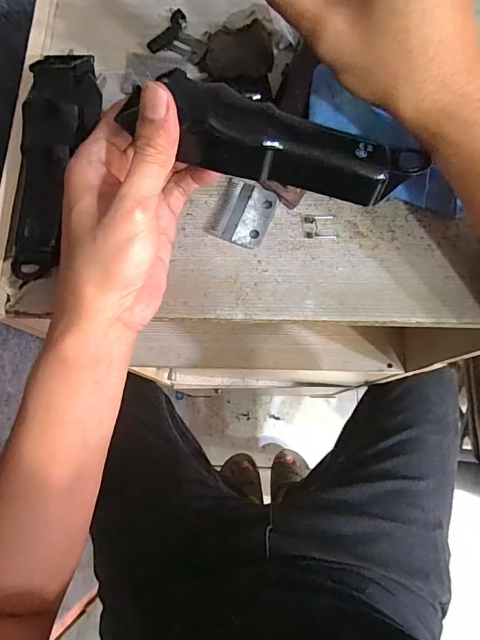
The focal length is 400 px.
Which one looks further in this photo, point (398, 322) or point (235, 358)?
point (235, 358)

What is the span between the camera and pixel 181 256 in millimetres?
290

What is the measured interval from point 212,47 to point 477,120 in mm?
195

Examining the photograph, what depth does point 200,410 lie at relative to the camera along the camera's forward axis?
3.766 feet

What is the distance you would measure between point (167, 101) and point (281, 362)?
392 mm

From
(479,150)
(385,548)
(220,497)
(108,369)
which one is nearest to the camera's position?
(479,150)

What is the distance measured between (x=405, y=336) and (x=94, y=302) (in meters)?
0.436

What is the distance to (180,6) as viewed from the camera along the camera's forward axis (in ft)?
1.115

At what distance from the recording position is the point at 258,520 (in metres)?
0.526

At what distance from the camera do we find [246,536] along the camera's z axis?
0.502 metres

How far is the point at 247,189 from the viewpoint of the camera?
29.6cm

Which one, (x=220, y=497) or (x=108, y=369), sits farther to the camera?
(x=220, y=497)

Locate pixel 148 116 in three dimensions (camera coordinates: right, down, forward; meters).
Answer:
(-0.047, -0.105, 0.207)

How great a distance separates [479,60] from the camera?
196 millimetres

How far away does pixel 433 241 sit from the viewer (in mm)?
283

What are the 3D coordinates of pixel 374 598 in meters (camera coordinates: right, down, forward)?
(0.152, 0.316, 0.457)

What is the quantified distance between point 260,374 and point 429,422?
1.060 feet

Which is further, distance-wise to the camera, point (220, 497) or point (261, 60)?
point (220, 497)

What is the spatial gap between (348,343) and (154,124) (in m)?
0.412

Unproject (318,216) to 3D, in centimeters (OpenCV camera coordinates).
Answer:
(5.7, -7.5, 29.1)

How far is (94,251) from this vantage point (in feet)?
0.708

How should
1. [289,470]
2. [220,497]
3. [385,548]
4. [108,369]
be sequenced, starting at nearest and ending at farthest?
[108,369]
[385,548]
[220,497]
[289,470]
